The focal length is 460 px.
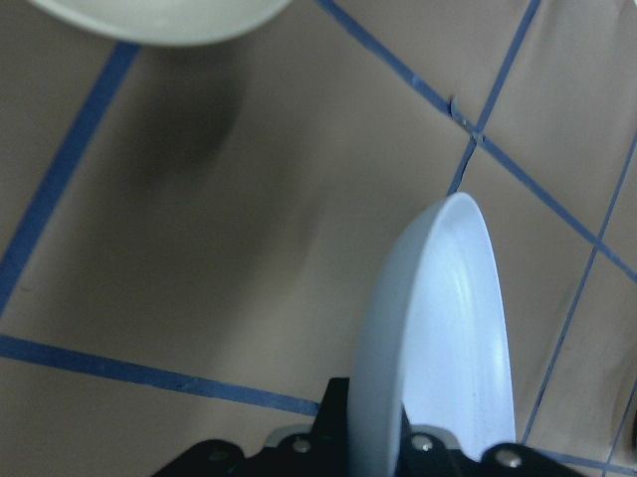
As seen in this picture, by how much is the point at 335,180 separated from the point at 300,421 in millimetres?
166

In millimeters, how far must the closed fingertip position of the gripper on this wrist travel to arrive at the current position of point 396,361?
49

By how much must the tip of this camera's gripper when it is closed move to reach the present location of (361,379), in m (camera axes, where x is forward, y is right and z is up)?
(-0.034, -0.001, 0.019)

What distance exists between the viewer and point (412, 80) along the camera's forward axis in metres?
0.32

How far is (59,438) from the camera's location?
0.759ft

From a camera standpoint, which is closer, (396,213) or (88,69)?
(88,69)

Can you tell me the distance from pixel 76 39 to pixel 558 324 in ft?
1.61

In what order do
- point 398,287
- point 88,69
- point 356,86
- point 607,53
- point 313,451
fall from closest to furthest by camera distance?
point 313,451 < point 398,287 < point 88,69 < point 356,86 < point 607,53

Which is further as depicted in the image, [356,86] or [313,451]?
[356,86]

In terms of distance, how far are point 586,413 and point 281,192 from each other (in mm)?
506

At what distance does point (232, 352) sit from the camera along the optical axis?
278 millimetres

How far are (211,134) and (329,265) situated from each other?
11.5 centimetres

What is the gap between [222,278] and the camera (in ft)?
0.88

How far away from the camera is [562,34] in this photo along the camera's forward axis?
1.322 ft

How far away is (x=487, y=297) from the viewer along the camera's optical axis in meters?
0.24

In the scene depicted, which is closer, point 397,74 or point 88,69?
point 88,69

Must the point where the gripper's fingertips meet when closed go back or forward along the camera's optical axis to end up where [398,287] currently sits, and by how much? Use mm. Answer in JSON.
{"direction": "back", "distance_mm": 26}

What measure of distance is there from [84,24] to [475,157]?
0.944 feet

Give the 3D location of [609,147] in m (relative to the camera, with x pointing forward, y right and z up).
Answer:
(0.479, 0.300, 0.097)

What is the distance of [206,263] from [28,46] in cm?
13.1

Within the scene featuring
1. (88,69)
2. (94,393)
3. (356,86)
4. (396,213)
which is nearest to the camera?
(88,69)

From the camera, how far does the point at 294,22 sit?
0.26 m

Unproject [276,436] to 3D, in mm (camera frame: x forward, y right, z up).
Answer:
(118, -11, -50)

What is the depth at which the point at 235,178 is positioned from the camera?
26.0 centimetres

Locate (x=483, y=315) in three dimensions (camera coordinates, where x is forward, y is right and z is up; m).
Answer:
(0.237, 0.083, -0.039)

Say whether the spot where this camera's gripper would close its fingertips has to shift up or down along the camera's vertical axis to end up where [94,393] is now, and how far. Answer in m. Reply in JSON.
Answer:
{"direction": "down", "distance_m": 0.021}

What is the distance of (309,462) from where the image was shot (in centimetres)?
10.7
